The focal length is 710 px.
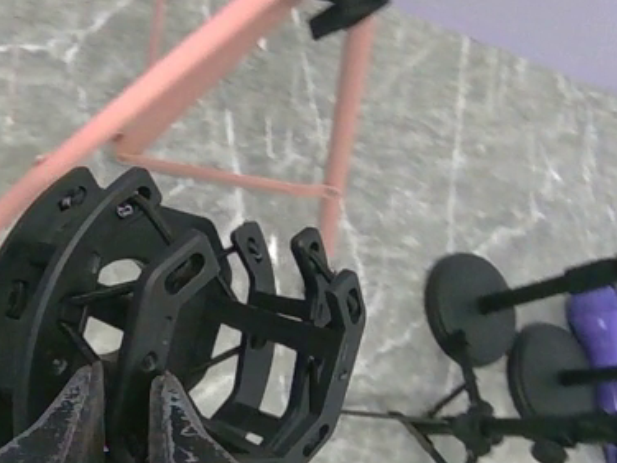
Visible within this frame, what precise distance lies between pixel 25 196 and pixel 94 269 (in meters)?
0.211

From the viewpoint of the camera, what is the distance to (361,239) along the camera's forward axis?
0.662 metres

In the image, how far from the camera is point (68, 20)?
0.542 m

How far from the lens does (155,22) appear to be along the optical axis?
57.7cm

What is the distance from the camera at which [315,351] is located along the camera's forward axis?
0.667ft

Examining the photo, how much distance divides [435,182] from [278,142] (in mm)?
188

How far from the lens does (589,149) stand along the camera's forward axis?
3.087ft

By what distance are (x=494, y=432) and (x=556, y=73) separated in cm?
54.9

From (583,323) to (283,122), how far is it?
0.375 m

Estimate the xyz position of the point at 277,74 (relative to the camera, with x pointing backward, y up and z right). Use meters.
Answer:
(-0.661, 0.139, -0.031)

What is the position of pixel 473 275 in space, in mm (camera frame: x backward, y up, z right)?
(-713, -44, 150)

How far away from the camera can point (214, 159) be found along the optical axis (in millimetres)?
588

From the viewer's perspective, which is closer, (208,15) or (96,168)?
(96,168)

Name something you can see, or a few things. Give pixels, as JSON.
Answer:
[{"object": "ring", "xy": [190, 305]}]

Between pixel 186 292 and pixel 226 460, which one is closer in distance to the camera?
pixel 226 460

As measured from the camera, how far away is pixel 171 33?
601mm

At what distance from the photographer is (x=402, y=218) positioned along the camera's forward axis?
703 mm

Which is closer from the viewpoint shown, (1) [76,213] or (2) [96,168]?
(1) [76,213]
